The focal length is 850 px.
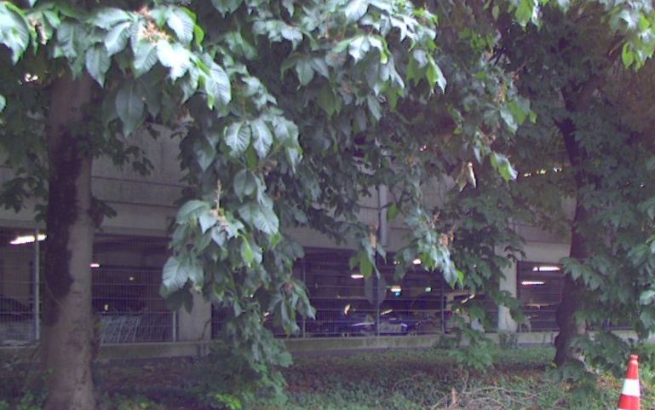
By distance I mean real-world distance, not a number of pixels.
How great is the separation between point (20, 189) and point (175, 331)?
4.96 metres

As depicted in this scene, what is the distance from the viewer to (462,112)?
5.83 meters

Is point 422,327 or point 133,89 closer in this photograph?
point 133,89

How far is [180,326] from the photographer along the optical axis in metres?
12.8

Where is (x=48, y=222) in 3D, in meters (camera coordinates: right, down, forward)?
(-2.34, 0.14, 7.04)

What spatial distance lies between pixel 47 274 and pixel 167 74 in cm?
431

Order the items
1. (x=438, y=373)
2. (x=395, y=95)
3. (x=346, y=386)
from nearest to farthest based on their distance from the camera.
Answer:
(x=395, y=95), (x=346, y=386), (x=438, y=373)

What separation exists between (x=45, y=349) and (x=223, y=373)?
1702 mm

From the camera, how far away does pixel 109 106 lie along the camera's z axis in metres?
3.43

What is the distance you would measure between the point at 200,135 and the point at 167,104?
0.34 metres

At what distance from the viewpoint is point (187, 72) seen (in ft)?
10.8

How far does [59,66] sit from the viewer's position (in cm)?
348

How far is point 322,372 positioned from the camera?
38.1 feet

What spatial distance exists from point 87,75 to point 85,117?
12.6 ft

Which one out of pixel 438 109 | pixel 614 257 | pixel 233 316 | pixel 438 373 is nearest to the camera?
pixel 438 109

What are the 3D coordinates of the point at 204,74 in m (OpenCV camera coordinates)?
(-0.49, -0.49, 3.43)

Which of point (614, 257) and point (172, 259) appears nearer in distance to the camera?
point (172, 259)

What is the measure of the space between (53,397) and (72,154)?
76.3 inches

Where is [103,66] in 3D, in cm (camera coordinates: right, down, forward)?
(-88, -52, 337)

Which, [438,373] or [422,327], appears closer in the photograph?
[438,373]

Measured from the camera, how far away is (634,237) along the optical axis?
885 cm

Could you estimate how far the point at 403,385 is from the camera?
414 inches

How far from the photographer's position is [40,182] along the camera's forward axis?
25.1ft
